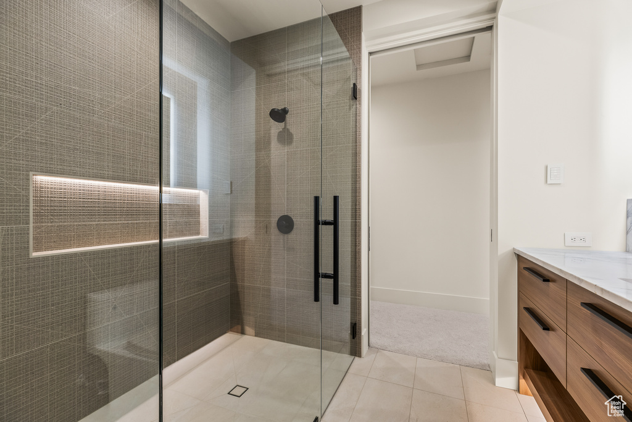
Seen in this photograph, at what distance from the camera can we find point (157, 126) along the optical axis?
1618mm

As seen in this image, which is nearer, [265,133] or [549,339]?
[265,133]

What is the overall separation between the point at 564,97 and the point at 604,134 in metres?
0.30

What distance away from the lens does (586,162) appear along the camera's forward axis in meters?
1.67

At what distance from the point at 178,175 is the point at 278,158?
1.42 feet

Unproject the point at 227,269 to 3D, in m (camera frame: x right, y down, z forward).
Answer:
(-0.30, 0.19, 0.95)

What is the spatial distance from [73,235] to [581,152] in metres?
2.70

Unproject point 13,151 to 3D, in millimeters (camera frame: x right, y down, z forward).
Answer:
(-1138, -225, 1073)

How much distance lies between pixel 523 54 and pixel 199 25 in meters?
1.92

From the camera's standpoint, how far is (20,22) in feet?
3.58

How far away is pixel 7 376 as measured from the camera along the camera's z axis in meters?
1.04

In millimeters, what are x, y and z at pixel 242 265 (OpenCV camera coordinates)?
(-261, 192, 1009)

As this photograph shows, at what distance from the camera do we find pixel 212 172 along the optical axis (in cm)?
89

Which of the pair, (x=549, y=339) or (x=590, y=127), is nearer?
(x=549, y=339)

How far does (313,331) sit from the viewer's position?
139 cm

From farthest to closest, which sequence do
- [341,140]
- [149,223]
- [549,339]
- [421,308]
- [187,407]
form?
[421,308] → [341,140] → [149,223] → [549,339] → [187,407]

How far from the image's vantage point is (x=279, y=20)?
3.90 ft

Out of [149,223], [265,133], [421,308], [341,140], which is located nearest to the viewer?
[265,133]

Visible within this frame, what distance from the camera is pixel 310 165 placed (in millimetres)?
1359

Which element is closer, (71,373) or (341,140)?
(71,373)

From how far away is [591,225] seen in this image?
1.66m

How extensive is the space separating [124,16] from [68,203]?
0.98 m

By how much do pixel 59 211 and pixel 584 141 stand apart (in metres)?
2.74
